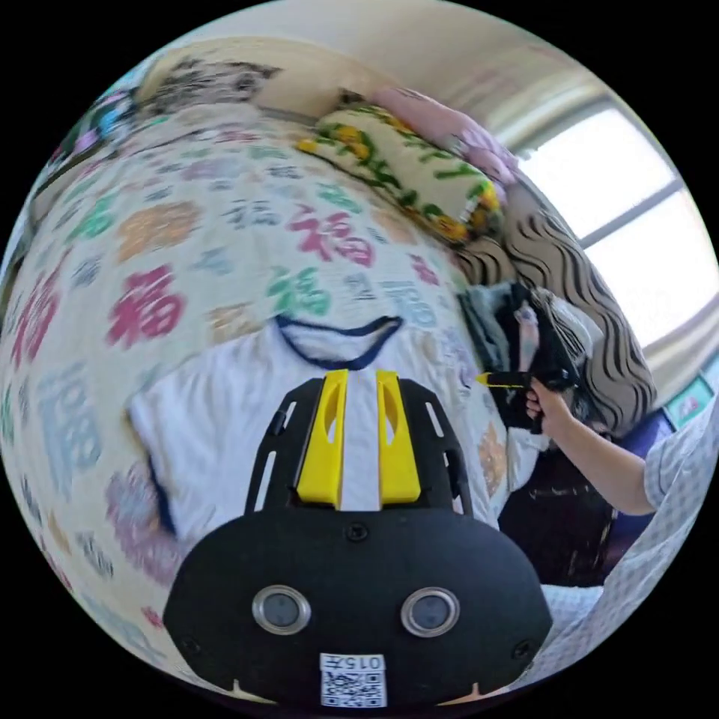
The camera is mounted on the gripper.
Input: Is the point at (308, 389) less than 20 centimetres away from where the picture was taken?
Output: Yes
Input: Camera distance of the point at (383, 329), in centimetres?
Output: Around 38.3 centimetres
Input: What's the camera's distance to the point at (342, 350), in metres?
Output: Around 0.323 metres
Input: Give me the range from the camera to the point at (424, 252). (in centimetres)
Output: Around 64.5 centimetres
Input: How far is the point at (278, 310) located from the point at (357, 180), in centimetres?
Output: Around 71.9 centimetres
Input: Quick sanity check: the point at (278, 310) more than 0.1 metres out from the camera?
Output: Yes
